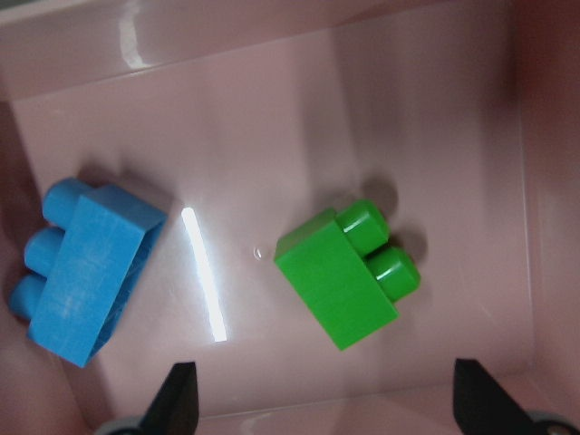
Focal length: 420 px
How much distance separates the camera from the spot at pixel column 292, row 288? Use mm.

258 millimeters.

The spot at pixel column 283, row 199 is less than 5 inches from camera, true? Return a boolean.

False

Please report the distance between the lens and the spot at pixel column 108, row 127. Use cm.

23.8 centimeters.

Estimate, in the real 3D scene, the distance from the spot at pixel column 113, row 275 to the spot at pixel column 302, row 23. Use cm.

16.1 centimeters.

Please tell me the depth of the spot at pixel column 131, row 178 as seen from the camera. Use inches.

9.7 inches.

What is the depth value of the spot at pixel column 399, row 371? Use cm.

27.0 centimeters.

